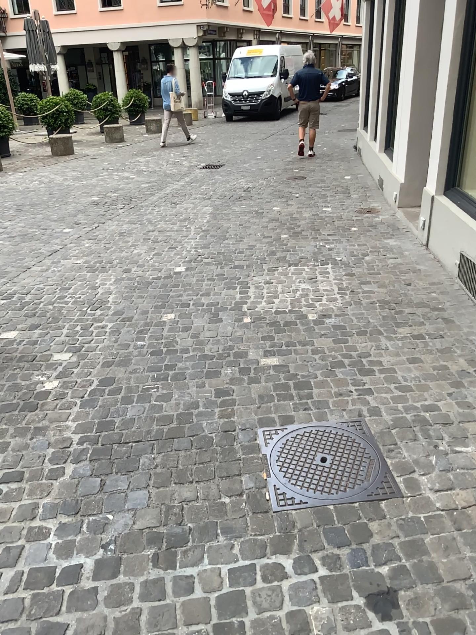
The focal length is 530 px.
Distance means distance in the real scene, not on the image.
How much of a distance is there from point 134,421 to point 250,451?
25.3 inches

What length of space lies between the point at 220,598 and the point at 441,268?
10.8ft

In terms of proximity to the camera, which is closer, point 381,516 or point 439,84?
point 381,516

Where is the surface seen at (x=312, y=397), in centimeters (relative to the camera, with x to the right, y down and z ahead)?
(39, 45, 276)

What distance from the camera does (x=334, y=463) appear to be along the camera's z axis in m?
2.27

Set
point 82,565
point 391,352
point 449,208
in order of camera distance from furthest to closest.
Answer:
point 449,208 → point 391,352 → point 82,565

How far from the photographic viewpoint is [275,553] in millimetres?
1870

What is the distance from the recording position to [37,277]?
4680 millimetres

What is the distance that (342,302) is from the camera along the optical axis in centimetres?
380

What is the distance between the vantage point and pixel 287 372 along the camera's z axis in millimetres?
3000

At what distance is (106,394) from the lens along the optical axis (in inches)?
114

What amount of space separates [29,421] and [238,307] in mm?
1681

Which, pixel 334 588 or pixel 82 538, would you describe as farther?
pixel 82 538

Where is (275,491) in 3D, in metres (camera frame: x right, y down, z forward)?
(0.16, 0.73, 2.14)

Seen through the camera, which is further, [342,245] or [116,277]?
[342,245]

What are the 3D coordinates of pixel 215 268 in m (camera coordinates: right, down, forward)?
(-0.19, -0.37, 4.63)

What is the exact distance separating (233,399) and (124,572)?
112 cm

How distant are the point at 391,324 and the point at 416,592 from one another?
1953mm

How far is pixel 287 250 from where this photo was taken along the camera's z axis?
16.0 ft

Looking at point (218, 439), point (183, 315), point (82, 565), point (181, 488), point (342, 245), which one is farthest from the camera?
point (342, 245)

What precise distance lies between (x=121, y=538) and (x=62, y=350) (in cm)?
173

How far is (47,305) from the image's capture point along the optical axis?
13.5 ft

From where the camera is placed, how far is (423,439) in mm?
2369
